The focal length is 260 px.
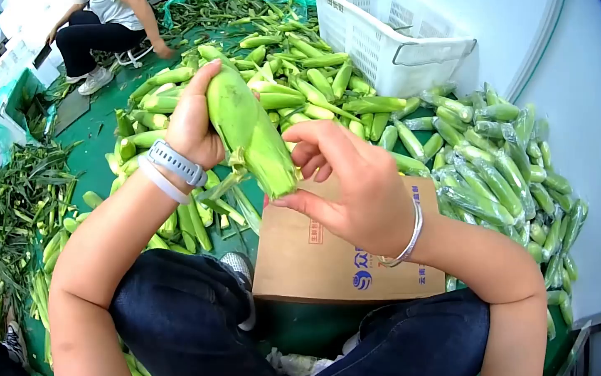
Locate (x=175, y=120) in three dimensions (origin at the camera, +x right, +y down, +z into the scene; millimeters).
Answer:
(-114, -64, 210)

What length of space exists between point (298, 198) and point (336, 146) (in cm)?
5.2

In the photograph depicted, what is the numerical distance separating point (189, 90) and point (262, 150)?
105 millimetres

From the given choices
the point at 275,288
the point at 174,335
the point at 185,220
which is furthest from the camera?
the point at 185,220

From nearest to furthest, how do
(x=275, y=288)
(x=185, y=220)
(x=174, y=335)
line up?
(x=174, y=335), (x=275, y=288), (x=185, y=220)

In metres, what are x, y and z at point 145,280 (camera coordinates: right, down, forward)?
(-0.165, 0.101, 0.228)

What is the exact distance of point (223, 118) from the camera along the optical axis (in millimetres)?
209

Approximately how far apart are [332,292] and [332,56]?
939 mm

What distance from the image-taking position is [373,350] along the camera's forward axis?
12.71 inches

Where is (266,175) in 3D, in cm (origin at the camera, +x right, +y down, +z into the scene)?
(-2.5, -0.9, 18.6)

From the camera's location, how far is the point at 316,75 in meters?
0.95

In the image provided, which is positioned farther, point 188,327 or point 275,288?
point 275,288

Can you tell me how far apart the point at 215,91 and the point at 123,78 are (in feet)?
4.96

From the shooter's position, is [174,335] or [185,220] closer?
[174,335]

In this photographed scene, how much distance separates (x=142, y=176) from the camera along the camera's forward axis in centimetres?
20.0

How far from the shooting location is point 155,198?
202mm

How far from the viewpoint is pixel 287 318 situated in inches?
24.71

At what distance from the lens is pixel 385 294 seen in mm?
491

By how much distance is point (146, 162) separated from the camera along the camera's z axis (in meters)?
0.20

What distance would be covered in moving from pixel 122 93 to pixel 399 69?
55.34 inches

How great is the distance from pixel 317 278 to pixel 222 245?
1.158 feet

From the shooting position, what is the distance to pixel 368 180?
0.526 ft
